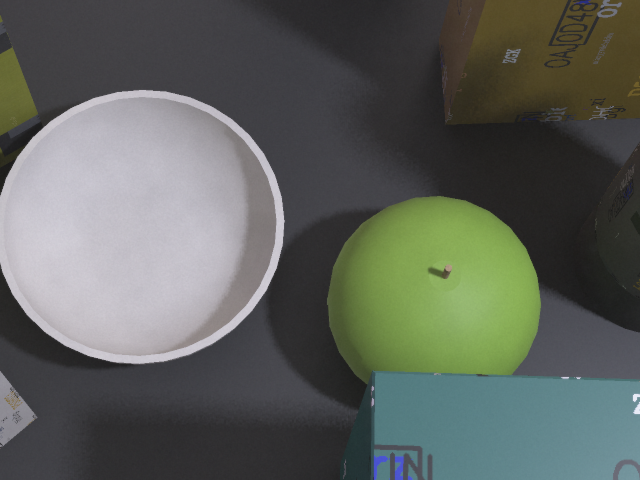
the bowl at (140,227) vs pixel (557,449) nearer camera:
pixel (557,449)
viewer distance to pixel (590,278):
58.5 centimetres
viewer distance to pixel (134,344):
57.3 centimetres
Distance (pixel (575,200), the bowl at (140,227)):
18.0 centimetres
distance between pixel (134,344) and pixel (557,449):
21.8 centimetres
